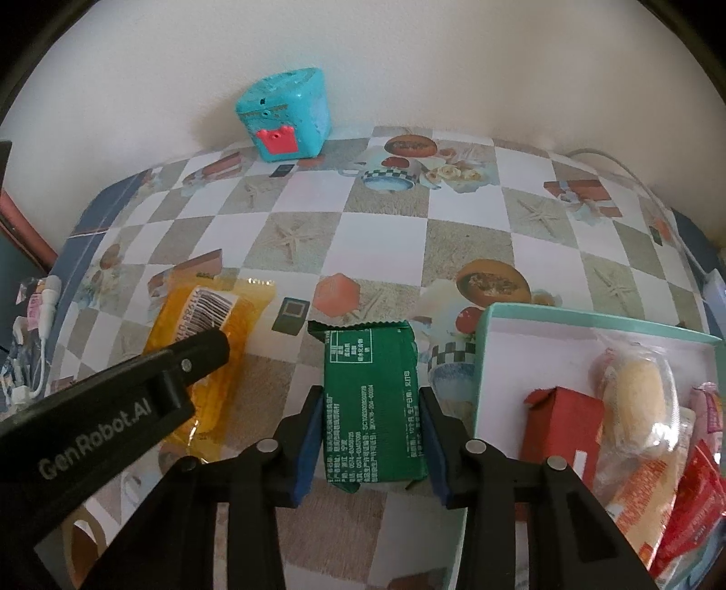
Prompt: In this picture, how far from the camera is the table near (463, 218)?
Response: 19.7 centimetres

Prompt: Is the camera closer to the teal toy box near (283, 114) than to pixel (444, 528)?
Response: no

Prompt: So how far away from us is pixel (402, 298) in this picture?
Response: 17.2 centimetres

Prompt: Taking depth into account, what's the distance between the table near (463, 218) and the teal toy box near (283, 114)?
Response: 18.4 centimetres

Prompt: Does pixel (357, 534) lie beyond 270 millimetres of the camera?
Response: no

